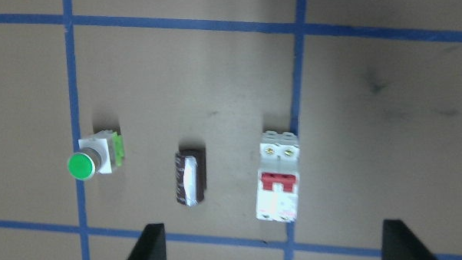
The distance separating the breaker near 277,195 from the fingertips is 6.9 inches.
